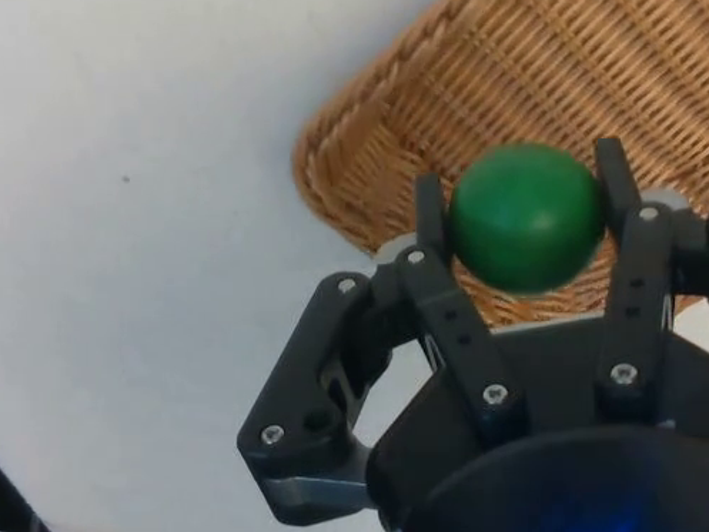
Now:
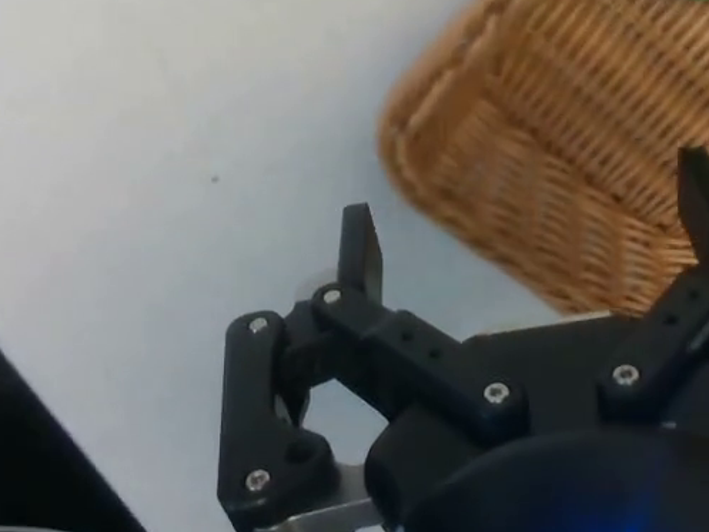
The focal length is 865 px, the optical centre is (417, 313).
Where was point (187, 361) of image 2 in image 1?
[85, 345]
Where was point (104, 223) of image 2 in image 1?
[11, 213]
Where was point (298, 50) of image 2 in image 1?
[213, 68]
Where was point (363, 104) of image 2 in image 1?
[270, 119]
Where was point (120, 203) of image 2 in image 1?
[29, 195]
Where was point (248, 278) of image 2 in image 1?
[152, 269]
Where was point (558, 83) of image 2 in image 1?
[444, 114]
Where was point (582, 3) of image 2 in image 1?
[466, 50]
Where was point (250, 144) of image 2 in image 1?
[162, 148]
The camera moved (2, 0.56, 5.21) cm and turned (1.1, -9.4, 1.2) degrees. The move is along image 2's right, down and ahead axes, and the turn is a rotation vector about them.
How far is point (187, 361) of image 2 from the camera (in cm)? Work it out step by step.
Same point in image 1: (85, 345)
Lens distortion: small
Without the rotation = (85, 345) rotated by (-1.1, 9.4, -1.2) degrees = (240, 365)
Parallax in x = 240 - 187 = 53 px
Pixels from centre = 240 - 417 = -177 px
Depth = (focal length × move right - pixels from centre × move ahead) / parallax = (865 × 2 - (-177) × 5.21) / 53 = (1730 - (-922.17)) / 53 = 2652.17 / 53 = 50.0 cm
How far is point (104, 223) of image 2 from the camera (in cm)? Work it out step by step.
Same point in image 1: (11, 213)
Lens distortion: small
Without the rotation = (11, 213) rotated by (-1.1, 9.4, -1.2) degrees = (172, 242)
Parallax in x = 172 - 104 = 68 px
Pixels from centre = 172 - 417 = -245 px
Depth = (focal length × move right - pixels from centre × move ahead) / parallax = (865 × 2 - (-245) × 5.21) / 68 = (1730 - (-1276.45)) / 68 = 3006.45 / 68 = 44.2 cm
